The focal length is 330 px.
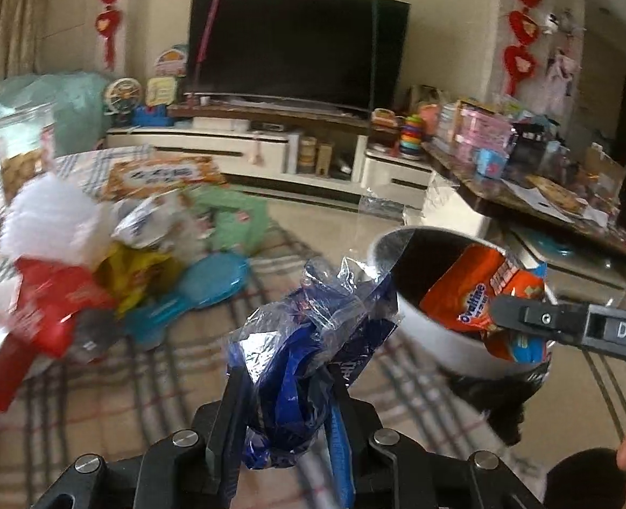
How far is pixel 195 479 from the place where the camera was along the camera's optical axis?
59 millimetres

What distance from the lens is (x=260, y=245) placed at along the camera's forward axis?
0.28m

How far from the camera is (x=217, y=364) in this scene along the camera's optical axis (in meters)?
0.17

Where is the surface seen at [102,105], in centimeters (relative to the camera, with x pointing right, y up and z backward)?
(-120.6, 92.9, -152.8)

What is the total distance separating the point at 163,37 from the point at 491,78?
1.98 metres

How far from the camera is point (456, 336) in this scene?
0.659ft

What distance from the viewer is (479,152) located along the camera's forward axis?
40.87 inches

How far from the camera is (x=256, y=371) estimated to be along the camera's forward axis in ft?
0.34

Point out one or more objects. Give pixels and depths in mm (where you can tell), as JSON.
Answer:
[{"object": "round white bin", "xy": [436, 347], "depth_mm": 202}, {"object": "cluttered side table", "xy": [549, 180]}, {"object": "plaid tablecloth", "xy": [118, 406], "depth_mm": 133}, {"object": "orange Ovaltine packet", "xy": [464, 293]}]

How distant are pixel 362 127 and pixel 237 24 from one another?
88.0 cm

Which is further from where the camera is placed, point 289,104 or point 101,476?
point 289,104

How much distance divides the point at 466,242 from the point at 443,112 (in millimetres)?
1180

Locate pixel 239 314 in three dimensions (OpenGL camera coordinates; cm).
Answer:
(-4.7, -3.8, -20.6)

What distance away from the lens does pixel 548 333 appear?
0.16 m

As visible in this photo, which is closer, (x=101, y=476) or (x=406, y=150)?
(x=101, y=476)

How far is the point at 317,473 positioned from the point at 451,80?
6.823ft

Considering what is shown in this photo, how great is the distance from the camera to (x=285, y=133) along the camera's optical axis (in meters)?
1.65

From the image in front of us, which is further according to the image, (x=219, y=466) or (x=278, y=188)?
(x=278, y=188)
